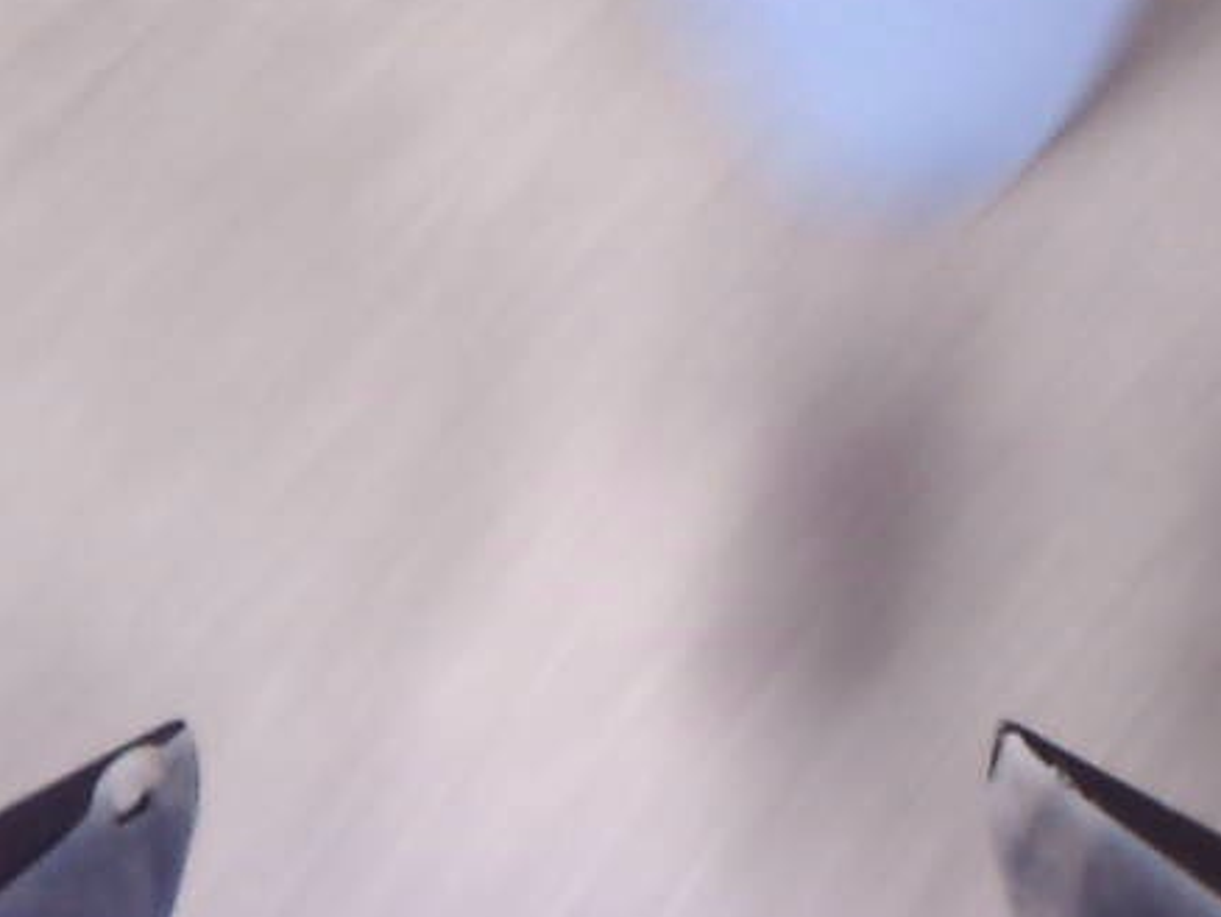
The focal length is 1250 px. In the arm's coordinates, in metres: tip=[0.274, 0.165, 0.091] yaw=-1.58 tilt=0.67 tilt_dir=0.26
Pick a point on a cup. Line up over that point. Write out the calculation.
Cup: pixel (910, 15)
Where the gripper would land: (691, 795)
Error right in the picture ≈ 0.035 m
Error up in the picture ≈ 0.071 m
Picture right, in the arm's axes = (cos(yaw), sin(yaw)) = (cos(-1.58), sin(-1.58)) = (-0.009, -1.000)
Picture up, in the arm's axes = (-sin(yaw), cos(yaw)) = (1.000, -0.009)
Move = error right × picture right + error up × picture up = 0.035 × (-0.009, -1.000) + 0.071 × (1.000, -0.009) = (0.071, -0.036) m
Goal = tip + move = (0.274, 0.165) + (0.071, -0.036) = (0.345, 0.129) m
Length of the move = √(0.071² + (-0.036)²) = 0.080 m
Lined up already (within 0.02 m)? 0.080 ≥ 0.02, so no
